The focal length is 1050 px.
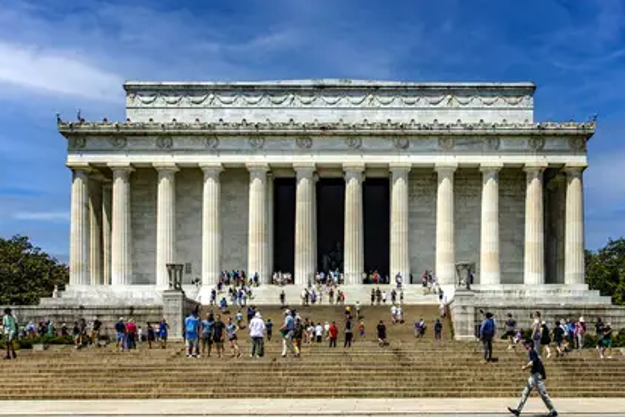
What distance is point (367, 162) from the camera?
73716 mm

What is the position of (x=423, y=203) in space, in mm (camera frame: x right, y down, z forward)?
(8264, -396, 77908)

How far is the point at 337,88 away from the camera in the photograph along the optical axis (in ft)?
254

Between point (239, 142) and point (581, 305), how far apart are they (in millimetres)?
26589

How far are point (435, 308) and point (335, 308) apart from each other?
6.30 metres

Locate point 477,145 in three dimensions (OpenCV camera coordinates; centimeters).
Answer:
(1163, -441, 7354)

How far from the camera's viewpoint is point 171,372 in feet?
123

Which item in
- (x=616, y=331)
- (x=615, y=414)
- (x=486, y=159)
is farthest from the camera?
(x=486, y=159)

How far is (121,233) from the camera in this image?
7460 cm

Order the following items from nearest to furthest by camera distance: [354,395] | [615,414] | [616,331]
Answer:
[615,414] < [354,395] < [616,331]

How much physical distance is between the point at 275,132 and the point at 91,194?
578 inches

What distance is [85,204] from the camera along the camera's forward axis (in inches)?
2944

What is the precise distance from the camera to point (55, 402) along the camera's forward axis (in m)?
33.1

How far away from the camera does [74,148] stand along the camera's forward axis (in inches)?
2910

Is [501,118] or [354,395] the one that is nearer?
[354,395]

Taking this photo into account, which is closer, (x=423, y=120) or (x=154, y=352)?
(x=154, y=352)

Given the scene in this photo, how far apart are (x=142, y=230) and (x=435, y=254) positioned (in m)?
21.8

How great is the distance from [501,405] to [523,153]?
45.5 metres

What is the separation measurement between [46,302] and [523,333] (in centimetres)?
3078

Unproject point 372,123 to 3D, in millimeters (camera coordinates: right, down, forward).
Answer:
(4185, -5983, 73558)

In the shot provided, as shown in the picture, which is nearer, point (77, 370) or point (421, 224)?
point (77, 370)

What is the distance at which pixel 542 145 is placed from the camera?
73.1 m

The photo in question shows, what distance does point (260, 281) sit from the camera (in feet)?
241
